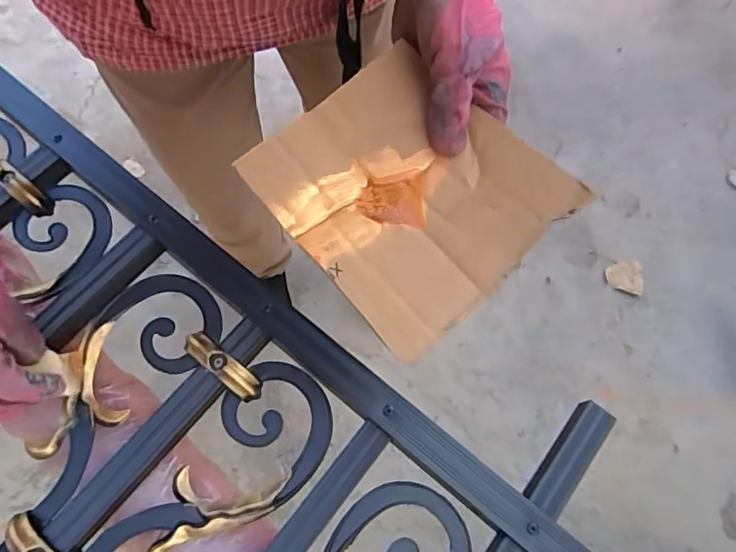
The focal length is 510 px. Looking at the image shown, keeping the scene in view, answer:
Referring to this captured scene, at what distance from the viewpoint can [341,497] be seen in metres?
0.399

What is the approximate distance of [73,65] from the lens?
4.226ft

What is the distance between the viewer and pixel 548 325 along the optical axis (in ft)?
3.595

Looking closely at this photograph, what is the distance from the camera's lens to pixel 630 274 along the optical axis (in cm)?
114.5

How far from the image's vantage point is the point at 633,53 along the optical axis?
52.10 inches

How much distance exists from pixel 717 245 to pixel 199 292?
1.203 m

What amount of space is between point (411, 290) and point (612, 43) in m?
1.379

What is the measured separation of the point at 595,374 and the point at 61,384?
97.7cm

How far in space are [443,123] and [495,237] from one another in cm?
7.3

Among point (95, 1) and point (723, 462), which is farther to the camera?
point (723, 462)

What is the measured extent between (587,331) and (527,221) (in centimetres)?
89.9

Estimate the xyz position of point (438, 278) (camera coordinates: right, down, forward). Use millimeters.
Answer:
(40, 1, 293)

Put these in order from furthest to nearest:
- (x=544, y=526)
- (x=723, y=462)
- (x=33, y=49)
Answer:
(x=33, y=49), (x=723, y=462), (x=544, y=526)

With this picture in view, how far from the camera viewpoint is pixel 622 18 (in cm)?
134.8

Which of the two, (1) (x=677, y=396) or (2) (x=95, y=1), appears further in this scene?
(1) (x=677, y=396)

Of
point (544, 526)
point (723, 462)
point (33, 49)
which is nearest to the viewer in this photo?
point (544, 526)

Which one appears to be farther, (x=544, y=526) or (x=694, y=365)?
(x=694, y=365)

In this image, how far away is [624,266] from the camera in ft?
3.777

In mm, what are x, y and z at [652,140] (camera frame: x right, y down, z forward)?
(697, -331, 1253)

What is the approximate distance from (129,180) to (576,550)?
0.485 metres

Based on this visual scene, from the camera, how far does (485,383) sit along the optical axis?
3.420 ft

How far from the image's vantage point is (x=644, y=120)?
1275 millimetres

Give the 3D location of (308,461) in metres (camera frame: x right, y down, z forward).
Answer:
(-0.048, 0.149, 0.412)
